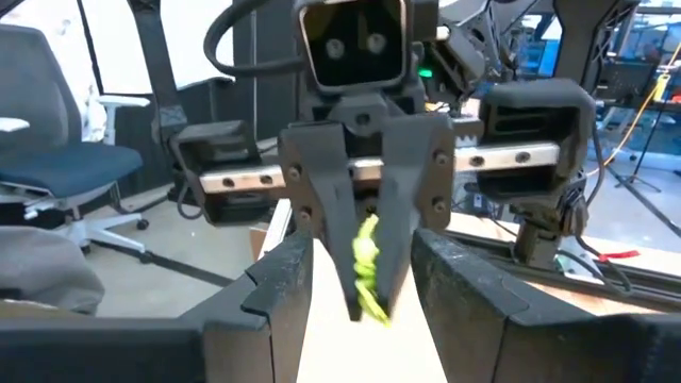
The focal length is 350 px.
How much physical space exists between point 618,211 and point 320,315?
330.4 centimetres

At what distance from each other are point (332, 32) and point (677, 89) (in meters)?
4.32

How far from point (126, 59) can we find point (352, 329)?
2.54m

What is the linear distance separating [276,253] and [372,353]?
1.061 ft

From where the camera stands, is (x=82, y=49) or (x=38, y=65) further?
(x=82, y=49)

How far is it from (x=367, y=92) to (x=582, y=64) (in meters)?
0.34

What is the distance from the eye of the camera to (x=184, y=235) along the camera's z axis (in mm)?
2213

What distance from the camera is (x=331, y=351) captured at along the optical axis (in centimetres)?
36.4

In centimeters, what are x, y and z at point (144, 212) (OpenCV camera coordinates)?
(-139.4, 14.9, 248.0)

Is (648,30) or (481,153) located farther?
(648,30)

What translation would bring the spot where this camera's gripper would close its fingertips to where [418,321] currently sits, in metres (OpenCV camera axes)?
(0.085, 0.137, 0.303)

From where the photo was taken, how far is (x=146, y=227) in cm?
225.5

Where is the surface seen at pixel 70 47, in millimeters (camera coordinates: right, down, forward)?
(-1606, -866, 2061)

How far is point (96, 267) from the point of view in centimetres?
183.8

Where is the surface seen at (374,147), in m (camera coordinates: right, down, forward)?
(0.017, -0.020, 0.161)

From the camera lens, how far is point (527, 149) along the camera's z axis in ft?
0.51

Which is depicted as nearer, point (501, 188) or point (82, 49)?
point (501, 188)

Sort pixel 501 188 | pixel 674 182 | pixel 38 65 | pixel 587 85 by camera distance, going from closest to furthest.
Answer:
pixel 501 188, pixel 587 85, pixel 38 65, pixel 674 182

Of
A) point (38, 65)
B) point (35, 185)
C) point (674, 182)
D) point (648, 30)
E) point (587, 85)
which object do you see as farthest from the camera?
point (674, 182)

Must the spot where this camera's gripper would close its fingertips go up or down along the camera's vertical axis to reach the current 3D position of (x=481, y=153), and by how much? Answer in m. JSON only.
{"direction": "up", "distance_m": 0.036}

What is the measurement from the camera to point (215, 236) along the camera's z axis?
7.286ft

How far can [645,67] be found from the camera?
3016 mm

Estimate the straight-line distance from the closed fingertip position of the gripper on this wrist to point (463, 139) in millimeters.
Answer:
83

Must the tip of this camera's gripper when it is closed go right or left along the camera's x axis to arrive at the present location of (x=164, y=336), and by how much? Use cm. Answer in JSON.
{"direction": "left", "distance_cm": 2.9}

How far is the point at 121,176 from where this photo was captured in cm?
181.3

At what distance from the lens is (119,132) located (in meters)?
2.43

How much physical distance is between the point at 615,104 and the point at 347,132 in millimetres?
4101
